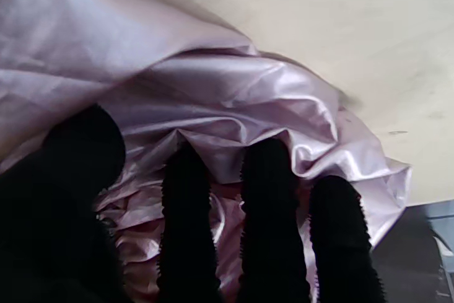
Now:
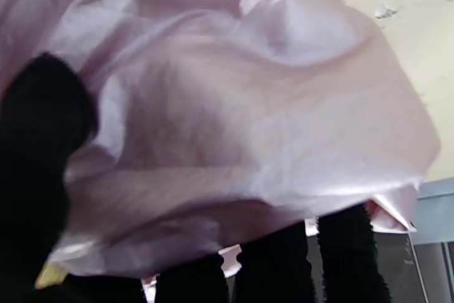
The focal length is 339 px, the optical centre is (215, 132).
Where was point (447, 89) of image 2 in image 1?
out of view
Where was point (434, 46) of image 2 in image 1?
out of view
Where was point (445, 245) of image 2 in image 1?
out of view
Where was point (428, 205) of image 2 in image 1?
out of view
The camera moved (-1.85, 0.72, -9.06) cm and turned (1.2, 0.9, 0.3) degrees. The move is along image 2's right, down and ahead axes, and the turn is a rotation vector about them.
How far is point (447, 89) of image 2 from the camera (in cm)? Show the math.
In image 1: out of view, so can't triangulate
Depth ≈ 23.5 cm
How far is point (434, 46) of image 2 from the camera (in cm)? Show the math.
In image 1: out of view, so can't triangulate
Depth ≈ 19.1 cm
